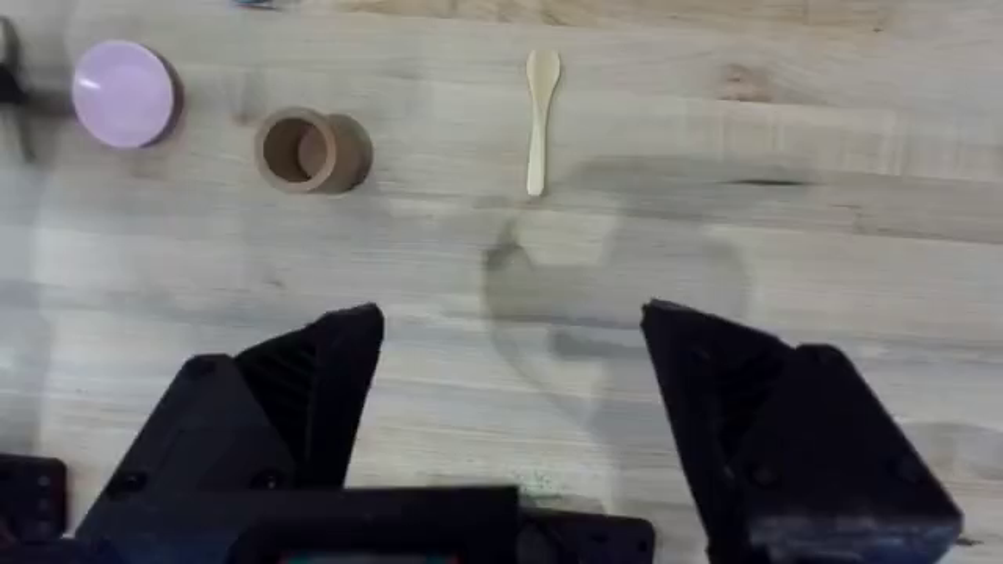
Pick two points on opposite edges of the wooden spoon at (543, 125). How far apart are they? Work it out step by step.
True size: about 10.3 cm
Endpoints: (543, 50), (543, 190)
Size in the image = 190 - 50 = 140 px
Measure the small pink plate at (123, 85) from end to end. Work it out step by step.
True size: about 7.9 cm
Endpoints: (123, 41), (123, 148)
Size in the image = 148 - 41 = 107 px
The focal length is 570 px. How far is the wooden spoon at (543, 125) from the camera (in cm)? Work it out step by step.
Depth = focal length * true size / size in the image = 570 * 10.3 / 140 = 41.9 cm
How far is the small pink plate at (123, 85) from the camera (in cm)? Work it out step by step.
Depth = focal length * true size / size in the image = 570 * 7.9 / 107 = 42.1 cm
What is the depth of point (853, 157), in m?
0.42
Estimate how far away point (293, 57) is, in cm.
43.7
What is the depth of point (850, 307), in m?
0.44
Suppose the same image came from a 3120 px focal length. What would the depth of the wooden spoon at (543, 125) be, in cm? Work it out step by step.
Depth = focal length * true size / size in the image = 3120 * 10.3 / 140 = 229.5 cm
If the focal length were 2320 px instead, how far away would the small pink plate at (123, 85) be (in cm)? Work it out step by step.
Depth = focal length * true size / size in the image = 2320 * 7.9 / 107 = 171.3 cm
